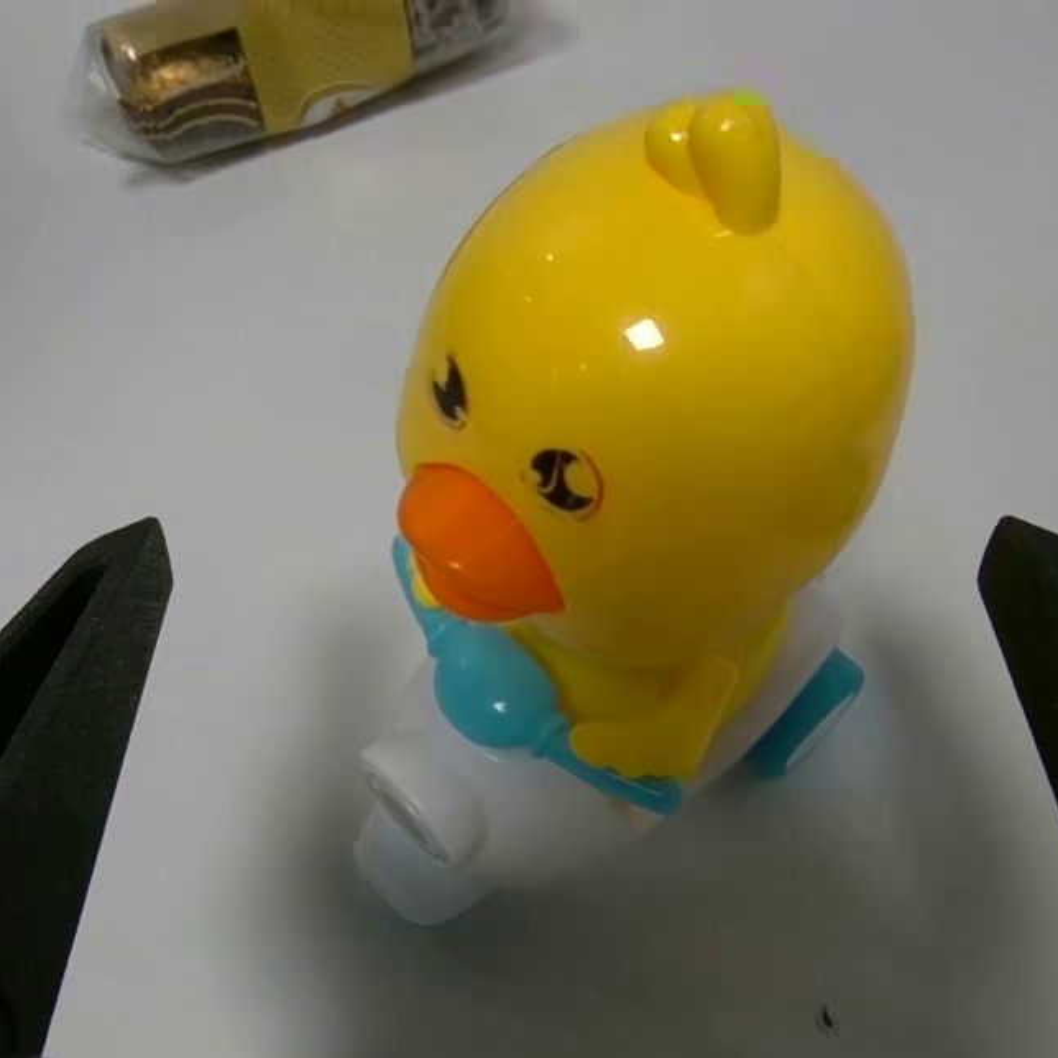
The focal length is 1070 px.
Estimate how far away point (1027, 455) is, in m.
0.25
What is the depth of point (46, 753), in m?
0.09
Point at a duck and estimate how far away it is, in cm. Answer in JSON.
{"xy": [653, 427], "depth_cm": 9.6}
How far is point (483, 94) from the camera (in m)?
0.32
